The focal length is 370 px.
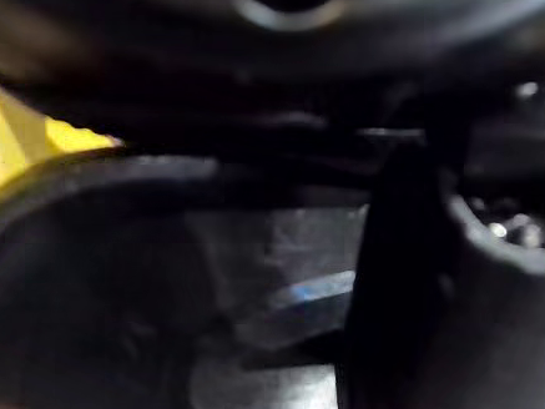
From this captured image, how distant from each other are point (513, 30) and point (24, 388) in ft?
0.342

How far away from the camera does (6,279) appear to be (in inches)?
2.77

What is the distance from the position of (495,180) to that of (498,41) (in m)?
0.016

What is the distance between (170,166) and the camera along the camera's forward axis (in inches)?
2.74

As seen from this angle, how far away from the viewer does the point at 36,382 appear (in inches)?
3.06

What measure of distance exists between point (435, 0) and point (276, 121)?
0.94 inches

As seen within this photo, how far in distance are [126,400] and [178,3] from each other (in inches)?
3.38

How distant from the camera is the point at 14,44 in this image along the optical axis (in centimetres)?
5.2

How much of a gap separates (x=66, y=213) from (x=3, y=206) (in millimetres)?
10

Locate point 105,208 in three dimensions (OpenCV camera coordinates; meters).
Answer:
(-0.031, 0.001, 0.071)

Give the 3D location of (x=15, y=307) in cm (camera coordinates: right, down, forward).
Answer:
(-5.1, 2.0, 7.3)

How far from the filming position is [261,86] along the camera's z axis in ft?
0.164

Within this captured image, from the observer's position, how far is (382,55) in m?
0.045

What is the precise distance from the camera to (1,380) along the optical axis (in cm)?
7.4

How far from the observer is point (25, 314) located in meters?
0.074

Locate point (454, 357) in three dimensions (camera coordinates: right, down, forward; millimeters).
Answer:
(24, 20, 46)

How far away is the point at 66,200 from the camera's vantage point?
0.068 meters

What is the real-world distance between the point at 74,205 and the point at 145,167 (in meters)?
0.015
